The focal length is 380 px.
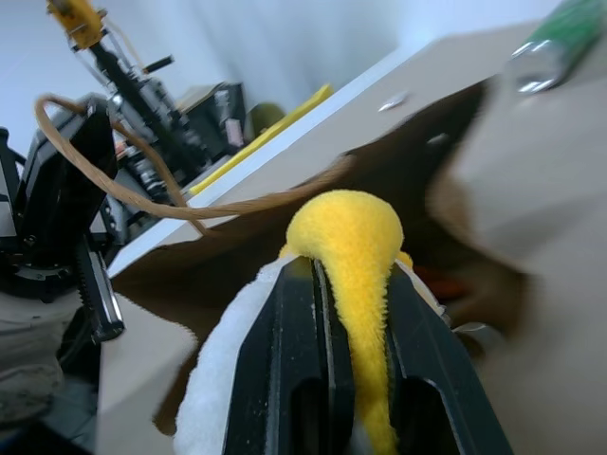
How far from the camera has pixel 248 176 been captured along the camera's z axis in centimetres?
68.7

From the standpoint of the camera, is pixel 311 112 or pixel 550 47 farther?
pixel 311 112

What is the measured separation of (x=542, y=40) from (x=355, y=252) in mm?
435

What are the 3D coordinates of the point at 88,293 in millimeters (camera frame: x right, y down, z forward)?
(-99, 31, 177)

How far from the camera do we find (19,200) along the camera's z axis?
17.7cm

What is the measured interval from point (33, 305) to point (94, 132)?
115 mm

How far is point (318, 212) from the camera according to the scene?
0.086 metres

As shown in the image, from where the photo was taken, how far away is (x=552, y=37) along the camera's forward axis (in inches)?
14.99

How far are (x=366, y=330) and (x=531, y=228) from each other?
0.236 m

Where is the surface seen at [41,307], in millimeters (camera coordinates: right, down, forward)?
(-143, 44, 207)

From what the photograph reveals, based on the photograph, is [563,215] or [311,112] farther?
[311,112]

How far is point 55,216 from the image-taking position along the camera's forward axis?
175 millimetres

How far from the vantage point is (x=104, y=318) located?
170mm

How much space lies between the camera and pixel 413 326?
0.065 m

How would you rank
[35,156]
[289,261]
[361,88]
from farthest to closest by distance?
[361,88], [35,156], [289,261]

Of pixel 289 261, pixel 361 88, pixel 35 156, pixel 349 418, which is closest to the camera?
pixel 349 418

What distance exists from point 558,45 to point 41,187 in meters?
0.469

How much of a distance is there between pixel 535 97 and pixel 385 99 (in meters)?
0.267

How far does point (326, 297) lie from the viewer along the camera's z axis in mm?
71

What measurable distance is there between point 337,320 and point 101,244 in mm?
171

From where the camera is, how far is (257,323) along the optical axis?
2.73 inches

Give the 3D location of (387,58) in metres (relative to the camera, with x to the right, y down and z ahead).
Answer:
(0.189, -0.360, 0.790)

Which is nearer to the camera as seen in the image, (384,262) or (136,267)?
(384,262)
